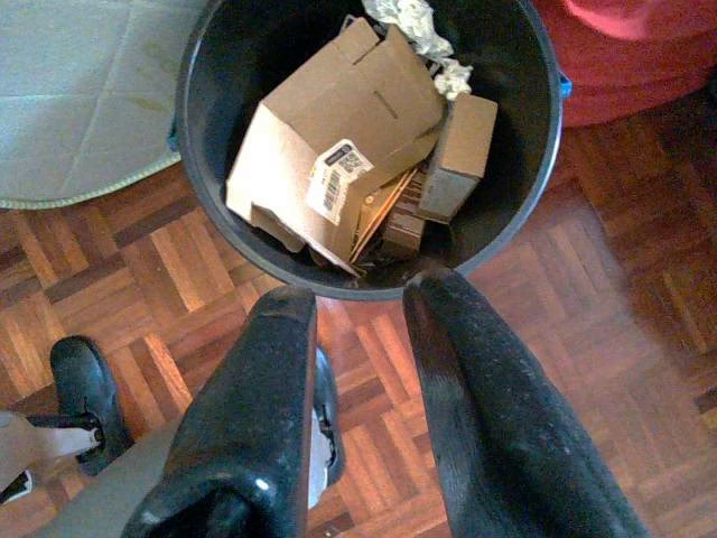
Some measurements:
**Question:** camera to the torn cardboard box at (336,124) distance pls
(A) 11.5 inches
(B) 7.5 inches
(C) 17.5 inches
**Answer:** C

**Question:** i need the depth for the smaller brown box at (459,157)
(A) 15.5 inches
(B) 29.1 inches
**Answer:** A

**Question:** How long would a straight line from the black round bin at (214,100) to the smaller brown box at (459,157) be?
(A) 8.6 inches
(B) 13.4 inches
(C) 20.9 inches
(D) 5.5 inches
**Answer:** A

**Question:** Range to the black round bin at (214,100)?
(A) 10.4 inches
(B) 21.2 inches
(C) 14.8 inches
(D) 30.3 inches
**Answer:** C

**Question:** Distance of the spot at (436,230) from the lens?
(A) 20.3 inches
(B) 12.9 inches
(C) 31.9 inches
(D) 8.2 inches
**Answer:** A

**Question:** Out of the spot at (548,95) and the spot at (233,176), which one is the farther away?
(A) the spot at (548,95)
(B) the spot at (233,176)
**Answer:** B

